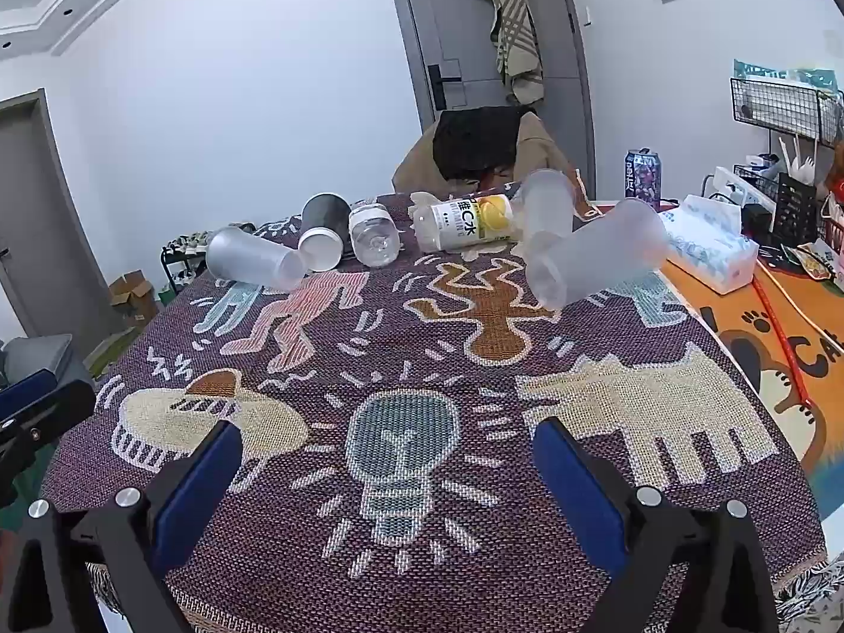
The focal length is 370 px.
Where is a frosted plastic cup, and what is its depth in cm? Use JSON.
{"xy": [241, 257], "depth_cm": 49.0}
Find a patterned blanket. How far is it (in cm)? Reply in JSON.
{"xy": [386, 532], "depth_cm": 18.5}
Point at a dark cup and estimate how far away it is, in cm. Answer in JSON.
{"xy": [324, 233], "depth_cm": 48.4}
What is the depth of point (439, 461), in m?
0.221
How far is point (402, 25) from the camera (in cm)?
136.0
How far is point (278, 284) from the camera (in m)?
0.474
